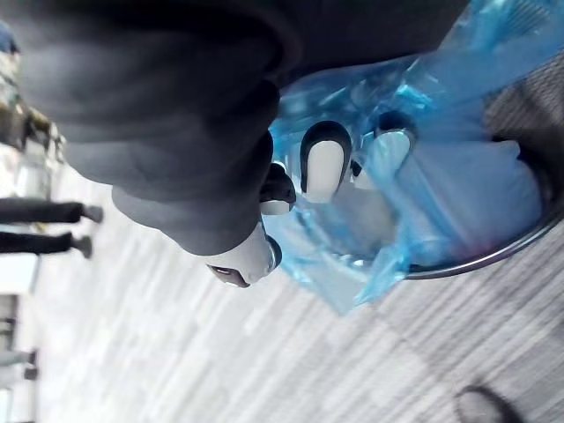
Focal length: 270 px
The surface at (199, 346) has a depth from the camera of 30.7 inches.
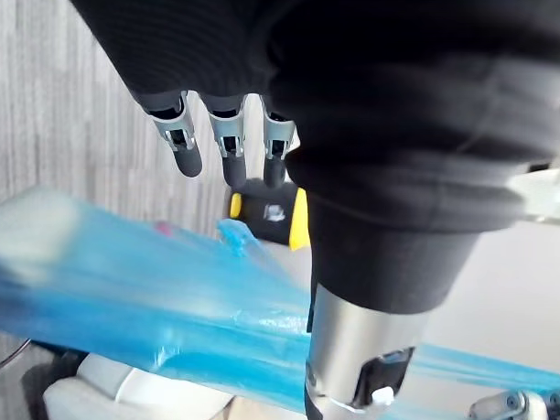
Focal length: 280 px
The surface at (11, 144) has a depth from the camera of 22.8 inches.
